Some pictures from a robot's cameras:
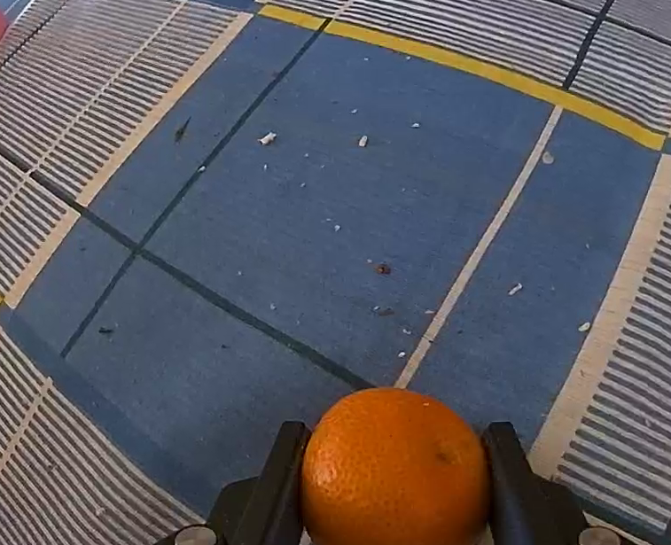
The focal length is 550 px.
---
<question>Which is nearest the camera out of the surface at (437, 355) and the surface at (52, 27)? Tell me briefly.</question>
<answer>The surface at (437, 355), it seems.</answer>
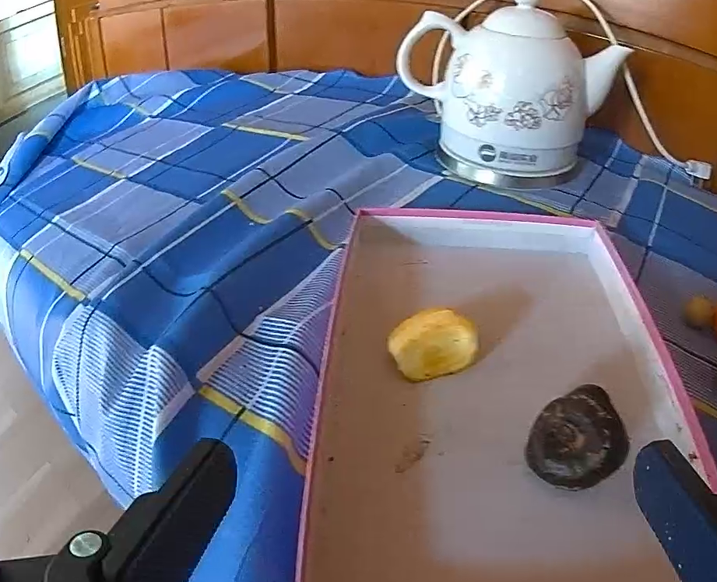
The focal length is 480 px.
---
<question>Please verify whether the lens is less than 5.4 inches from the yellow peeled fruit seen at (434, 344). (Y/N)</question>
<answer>N</answer>
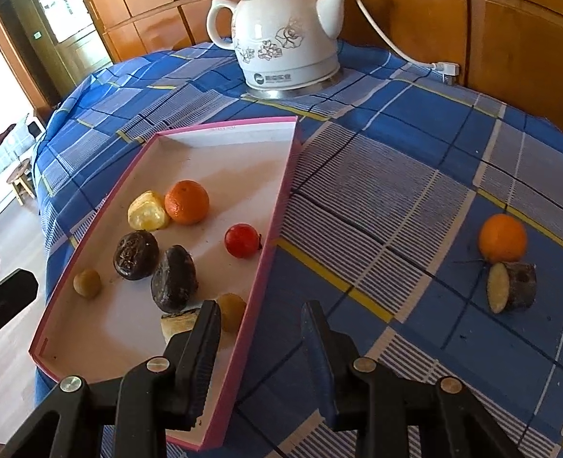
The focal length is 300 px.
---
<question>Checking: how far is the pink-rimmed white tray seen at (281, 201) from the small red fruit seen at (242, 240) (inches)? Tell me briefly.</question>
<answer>About 1.8 inches apart.</answer>
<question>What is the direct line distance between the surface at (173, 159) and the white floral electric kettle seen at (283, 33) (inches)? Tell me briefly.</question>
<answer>Best guess: 8.4 inches.</answer>
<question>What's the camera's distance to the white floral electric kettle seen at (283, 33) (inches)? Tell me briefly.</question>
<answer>I'd say 12.4 inches.</answer>
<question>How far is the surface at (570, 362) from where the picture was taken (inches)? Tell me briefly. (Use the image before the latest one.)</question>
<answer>That's 10.4 inches.</answer>
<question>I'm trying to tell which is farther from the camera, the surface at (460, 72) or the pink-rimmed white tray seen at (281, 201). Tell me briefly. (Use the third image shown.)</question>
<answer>The surface at (460, 72) sits farther back.</answer>
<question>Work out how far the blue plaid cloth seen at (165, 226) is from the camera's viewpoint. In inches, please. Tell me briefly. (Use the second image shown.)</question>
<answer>About 16.2 inches.</answer>
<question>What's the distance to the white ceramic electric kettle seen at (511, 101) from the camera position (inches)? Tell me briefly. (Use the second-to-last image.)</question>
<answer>Maybe 15.4 inches.</answer>
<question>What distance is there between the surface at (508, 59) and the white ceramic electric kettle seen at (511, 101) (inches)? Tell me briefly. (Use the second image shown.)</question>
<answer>About 1.6 inches apart.</answer>
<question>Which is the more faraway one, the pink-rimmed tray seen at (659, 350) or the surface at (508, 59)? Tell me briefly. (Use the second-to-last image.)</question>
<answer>Farther: the surface at (508, 59)</answer>
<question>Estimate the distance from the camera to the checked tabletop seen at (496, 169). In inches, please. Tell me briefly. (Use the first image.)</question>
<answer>The checked tabletop seen at (496, 169) sits about 6.0 inches away.</answer>
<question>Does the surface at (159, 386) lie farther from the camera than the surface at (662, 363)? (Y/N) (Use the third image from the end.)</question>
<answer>Y</answer>
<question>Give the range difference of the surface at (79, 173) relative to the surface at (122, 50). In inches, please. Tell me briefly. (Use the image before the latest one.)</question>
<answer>Close to -21.7 inches.</answer>
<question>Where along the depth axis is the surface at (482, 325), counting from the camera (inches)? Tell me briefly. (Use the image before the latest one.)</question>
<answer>Roughly 11.5 inches from the viewpoint.</answer>
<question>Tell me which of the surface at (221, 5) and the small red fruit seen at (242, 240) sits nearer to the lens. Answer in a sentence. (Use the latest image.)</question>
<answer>The closer one is the small red fruit seen at (242, 240).</answer>
